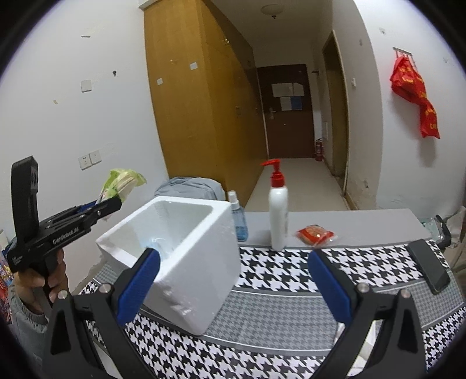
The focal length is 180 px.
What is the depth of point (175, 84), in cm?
122.8
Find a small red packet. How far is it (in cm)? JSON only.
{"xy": [316, 235], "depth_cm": 37.3}
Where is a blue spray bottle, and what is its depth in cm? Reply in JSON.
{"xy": [239, 219], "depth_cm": 42.7}
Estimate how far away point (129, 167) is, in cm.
121.4
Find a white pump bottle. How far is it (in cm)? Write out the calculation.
Pixel: (278, 216)
Opposite edges: (268, 205), (288, 203)
Size in pixels = sqrt((288 - 268)**2 + (205 - 203)**2) = 20 px
Physical size ~ 4.0 cm
Depth = focal length * physical size / size in pixels = 180 * 4.0 / 20 = 36.0 cm
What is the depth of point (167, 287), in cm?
16.1
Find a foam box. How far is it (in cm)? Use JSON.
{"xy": [192, 262], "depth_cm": 19.9}
